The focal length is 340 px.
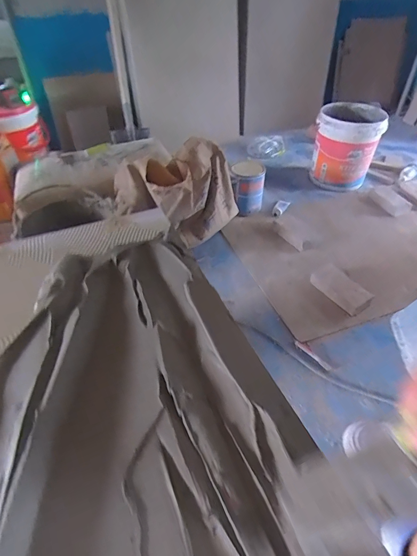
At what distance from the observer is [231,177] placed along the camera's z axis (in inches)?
52.47

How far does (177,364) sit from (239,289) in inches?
26.77

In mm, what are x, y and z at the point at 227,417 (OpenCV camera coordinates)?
(30, 212, 512)

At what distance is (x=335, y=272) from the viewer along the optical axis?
1176 millimetres

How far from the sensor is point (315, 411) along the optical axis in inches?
34.56

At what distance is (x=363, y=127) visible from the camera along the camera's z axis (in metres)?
1.421

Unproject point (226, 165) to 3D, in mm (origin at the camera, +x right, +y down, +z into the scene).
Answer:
(71, -433, 1303)

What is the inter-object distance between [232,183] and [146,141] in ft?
1.301

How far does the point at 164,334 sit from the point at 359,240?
1.091m

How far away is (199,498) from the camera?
435 mm

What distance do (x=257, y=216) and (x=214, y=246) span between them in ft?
0.842

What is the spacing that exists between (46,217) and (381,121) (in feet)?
4.571

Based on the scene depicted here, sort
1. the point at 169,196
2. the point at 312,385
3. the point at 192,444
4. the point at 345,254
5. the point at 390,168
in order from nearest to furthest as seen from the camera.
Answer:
1. the point at 192,444
2. the point at 312,385
3. the point at 169,196
4. the point at 345,254
5. the point at 390,168

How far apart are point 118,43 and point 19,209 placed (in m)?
1.481

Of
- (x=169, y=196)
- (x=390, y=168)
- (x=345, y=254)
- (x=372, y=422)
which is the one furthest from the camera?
(x=390, y=168)

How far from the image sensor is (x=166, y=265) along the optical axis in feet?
2.406

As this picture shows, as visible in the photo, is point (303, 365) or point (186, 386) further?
point (303, 365)

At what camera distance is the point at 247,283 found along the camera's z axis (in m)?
1.243

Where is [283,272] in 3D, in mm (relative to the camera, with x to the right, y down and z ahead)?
(281, -21, 1257)

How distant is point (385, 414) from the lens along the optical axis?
2.752 ft

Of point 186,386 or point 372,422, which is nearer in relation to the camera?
point 186,386

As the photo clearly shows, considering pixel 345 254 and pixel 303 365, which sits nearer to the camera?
pixel 303 365

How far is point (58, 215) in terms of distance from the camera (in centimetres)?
113.0
